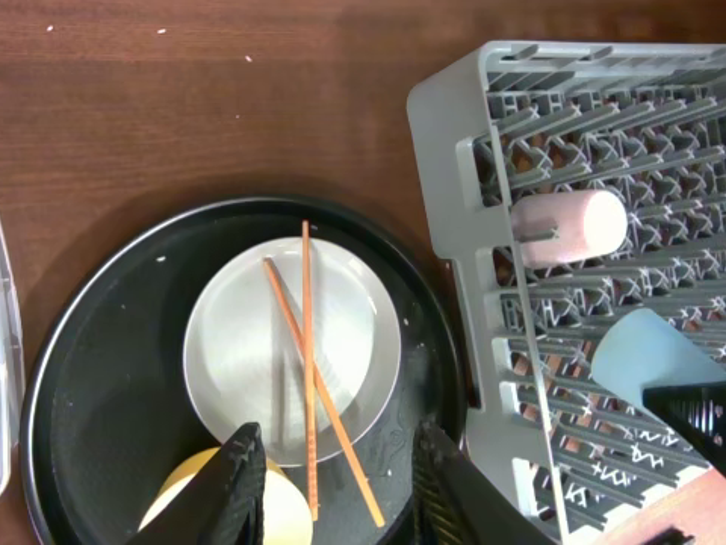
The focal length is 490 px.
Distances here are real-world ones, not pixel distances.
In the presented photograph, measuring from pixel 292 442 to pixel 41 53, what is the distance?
35.9 centimetres

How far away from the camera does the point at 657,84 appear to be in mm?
579

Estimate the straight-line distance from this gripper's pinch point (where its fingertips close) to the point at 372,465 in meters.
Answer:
0.379

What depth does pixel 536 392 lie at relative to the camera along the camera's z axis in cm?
42.7

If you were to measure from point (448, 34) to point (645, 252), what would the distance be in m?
0.352

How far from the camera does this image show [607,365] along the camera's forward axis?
42.0 centimetres

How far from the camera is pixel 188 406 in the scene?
38.0 cm

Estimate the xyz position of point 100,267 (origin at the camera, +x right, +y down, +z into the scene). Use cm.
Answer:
(-18.7, -0.4, 34.1)

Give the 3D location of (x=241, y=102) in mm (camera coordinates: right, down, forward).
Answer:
(-104, -145, 415)

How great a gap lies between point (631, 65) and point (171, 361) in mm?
542

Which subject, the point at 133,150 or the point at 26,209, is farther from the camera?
the point at 133,150

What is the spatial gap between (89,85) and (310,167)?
0.184m

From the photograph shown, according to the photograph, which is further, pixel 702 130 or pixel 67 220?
pixel 702 130

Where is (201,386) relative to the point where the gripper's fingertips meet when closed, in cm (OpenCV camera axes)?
(-12.1, 5.5, 28.1)

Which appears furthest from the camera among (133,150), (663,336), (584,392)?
(584,392)

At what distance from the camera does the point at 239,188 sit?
409 mm

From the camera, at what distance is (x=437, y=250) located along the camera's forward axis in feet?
1.586

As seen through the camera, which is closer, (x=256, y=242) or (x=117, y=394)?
(x=117, y=394)

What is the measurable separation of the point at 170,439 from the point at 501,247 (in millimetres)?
308

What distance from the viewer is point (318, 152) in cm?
44.3

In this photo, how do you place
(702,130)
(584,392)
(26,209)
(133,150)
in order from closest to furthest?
(26,209) → (133,150) → (584,392) → (702,130)

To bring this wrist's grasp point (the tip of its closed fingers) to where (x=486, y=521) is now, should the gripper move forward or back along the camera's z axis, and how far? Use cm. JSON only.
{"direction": "back", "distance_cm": 3.6}

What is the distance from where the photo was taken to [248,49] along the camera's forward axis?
420 mm

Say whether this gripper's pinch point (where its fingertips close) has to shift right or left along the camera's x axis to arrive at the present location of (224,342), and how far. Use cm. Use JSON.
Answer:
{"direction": "left", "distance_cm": 10.7}

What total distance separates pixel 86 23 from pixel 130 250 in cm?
18.0

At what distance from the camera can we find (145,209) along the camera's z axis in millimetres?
377

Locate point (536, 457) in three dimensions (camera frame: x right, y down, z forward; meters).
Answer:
(0.147, 0.157, 0.421)
